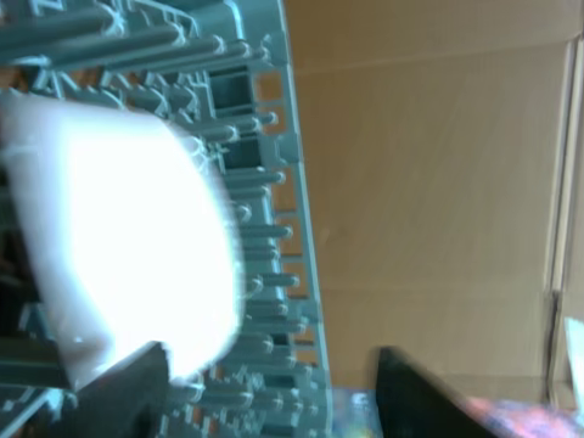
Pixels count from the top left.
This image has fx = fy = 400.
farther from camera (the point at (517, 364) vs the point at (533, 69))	point at (517, 364)
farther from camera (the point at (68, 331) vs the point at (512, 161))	point at (512, 161)
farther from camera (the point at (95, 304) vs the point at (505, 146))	point at (505, 146)
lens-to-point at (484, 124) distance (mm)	598
